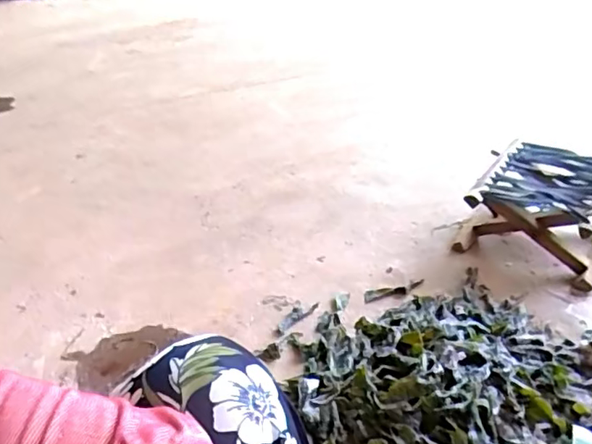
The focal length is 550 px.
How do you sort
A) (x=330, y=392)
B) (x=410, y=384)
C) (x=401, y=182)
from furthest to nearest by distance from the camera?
1. (x=401, y=182)
2. (x=330, y=392)
3. (x=410, y=384)

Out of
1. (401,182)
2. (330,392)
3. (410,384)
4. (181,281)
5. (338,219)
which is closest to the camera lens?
(410,384)

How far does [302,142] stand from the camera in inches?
58.84

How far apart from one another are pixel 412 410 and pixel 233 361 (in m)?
0.43

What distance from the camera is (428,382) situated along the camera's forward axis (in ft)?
2.25

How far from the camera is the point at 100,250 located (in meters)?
1.18

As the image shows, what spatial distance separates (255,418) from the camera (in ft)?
1.02

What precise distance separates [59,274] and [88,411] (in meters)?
0.95

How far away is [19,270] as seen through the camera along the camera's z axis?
1139mm

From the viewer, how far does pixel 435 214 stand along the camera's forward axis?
1207 mm

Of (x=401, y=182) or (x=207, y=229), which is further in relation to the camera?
(x=401, y=182)

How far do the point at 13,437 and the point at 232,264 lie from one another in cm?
86.2

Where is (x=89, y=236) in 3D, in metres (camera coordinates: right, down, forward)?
(-0.465, 0.034, 1.232)

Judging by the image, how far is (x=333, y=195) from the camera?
1288mm

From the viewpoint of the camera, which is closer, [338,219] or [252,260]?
[252,260]

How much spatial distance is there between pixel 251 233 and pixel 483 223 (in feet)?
1.55

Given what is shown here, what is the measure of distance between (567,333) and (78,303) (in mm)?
875

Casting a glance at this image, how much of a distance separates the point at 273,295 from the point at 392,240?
11.10 inches

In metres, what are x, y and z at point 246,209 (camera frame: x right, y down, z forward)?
(-0.114, -0.026, 1.271)

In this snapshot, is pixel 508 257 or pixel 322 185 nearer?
pixel 508 257

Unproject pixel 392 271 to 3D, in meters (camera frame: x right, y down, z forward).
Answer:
(0.184, 0.096, 1.057)

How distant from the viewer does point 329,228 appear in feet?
3.94

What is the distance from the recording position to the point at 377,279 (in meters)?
1.04
